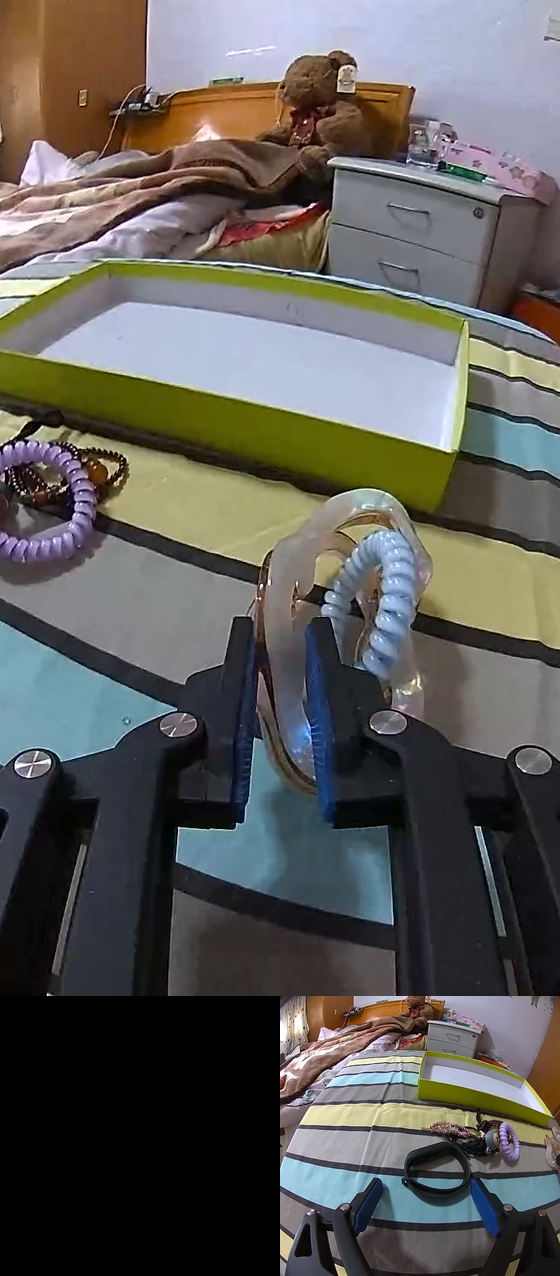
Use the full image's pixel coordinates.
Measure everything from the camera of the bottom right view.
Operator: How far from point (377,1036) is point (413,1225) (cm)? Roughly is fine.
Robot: 86
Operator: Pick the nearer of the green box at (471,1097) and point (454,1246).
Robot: point (454,1246)
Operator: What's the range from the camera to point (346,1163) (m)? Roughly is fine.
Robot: 0.13
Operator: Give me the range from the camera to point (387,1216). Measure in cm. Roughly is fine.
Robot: 10
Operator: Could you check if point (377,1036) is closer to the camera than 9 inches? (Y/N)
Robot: N.
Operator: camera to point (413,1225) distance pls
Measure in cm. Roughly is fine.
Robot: 10
